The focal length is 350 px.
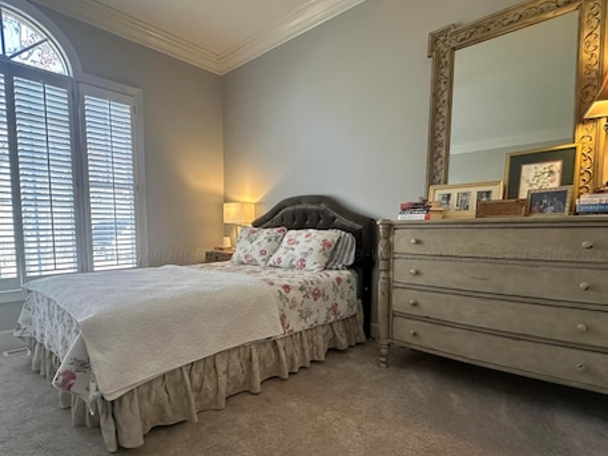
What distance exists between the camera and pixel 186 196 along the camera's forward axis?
4.30 meters

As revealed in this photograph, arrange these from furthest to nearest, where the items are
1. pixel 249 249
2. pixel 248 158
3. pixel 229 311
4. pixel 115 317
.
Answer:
1. pixel 248 158
2. pixel 249 249
3. pixel 229 311
4. pixel 115 317

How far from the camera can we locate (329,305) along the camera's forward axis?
2.56 m

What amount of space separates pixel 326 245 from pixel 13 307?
9.00 ft

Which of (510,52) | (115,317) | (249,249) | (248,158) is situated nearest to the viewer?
(115,317)

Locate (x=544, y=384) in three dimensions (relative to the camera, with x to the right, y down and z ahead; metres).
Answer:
(1.45, 0.96, 2.10)

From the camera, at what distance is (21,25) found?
3190 millimetres

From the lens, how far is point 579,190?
211 cm

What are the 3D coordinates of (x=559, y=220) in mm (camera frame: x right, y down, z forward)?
(1234, -29, 1745)

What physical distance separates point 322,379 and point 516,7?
106 inches

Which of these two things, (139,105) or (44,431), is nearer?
(44,431)

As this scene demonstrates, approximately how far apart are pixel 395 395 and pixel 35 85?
12.6 ft

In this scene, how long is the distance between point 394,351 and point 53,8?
13.8 feet

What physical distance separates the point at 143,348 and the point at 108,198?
257 centimetres

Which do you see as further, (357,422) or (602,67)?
(602,67)

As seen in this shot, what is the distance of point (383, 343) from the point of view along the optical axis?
238 centimetres

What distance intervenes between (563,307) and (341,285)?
137 cm

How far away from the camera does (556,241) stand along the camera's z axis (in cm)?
176

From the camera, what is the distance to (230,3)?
3.49 meters

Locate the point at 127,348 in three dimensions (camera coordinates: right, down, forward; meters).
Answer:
(-0.78, 0.54, 1.50)

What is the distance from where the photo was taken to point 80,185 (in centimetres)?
341

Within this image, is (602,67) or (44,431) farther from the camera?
(602,67)

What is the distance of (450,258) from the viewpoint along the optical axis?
2113 mm
